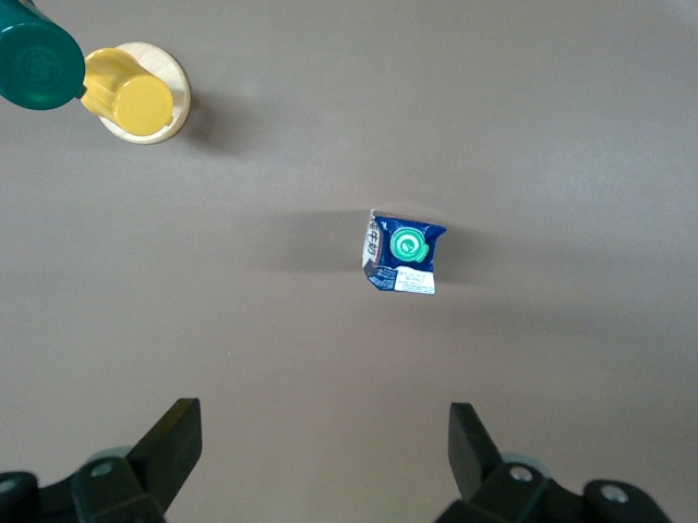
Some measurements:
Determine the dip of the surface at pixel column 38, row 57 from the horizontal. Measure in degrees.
59
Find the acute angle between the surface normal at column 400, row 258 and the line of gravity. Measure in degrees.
18
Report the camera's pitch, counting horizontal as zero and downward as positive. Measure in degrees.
81
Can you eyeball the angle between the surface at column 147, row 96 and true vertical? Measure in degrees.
39
